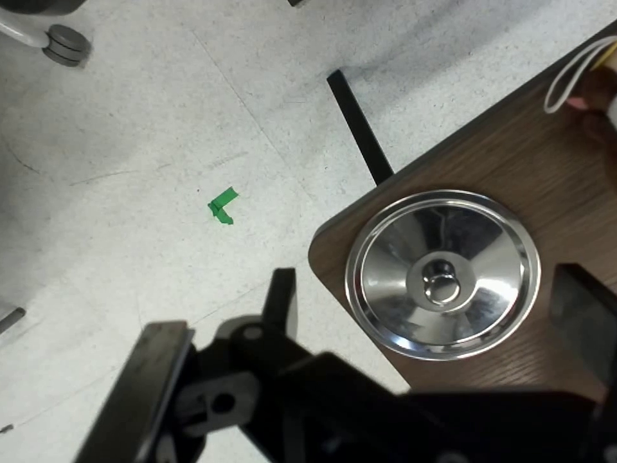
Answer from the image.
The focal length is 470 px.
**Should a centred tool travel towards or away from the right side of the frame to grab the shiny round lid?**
Towards.

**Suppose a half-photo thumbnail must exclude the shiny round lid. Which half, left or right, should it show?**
Left.

